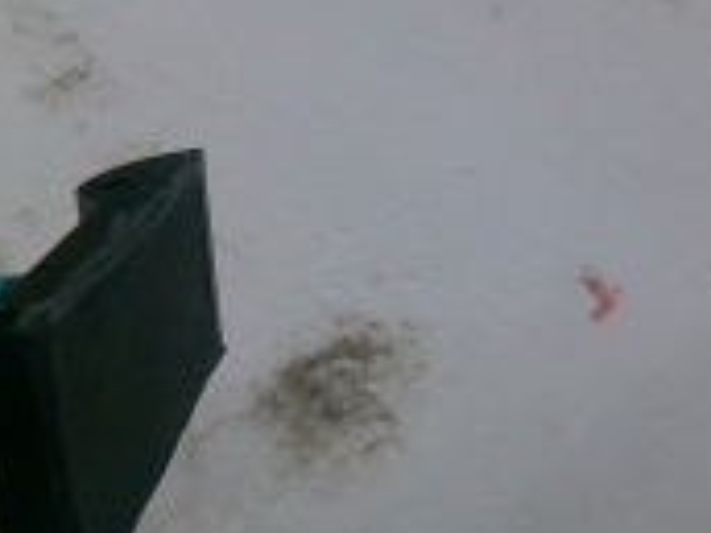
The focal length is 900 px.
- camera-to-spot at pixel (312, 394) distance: 7 inches
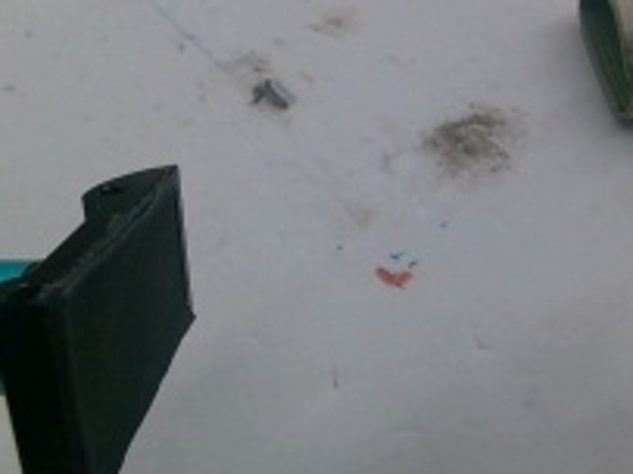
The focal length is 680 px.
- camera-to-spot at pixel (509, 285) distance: 7 inches
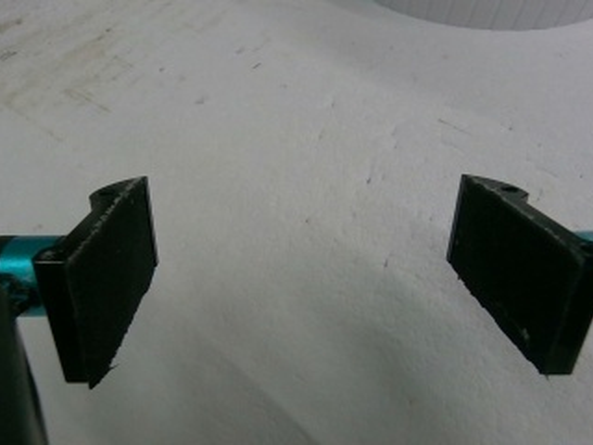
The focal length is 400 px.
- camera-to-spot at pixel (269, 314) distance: 5 inches
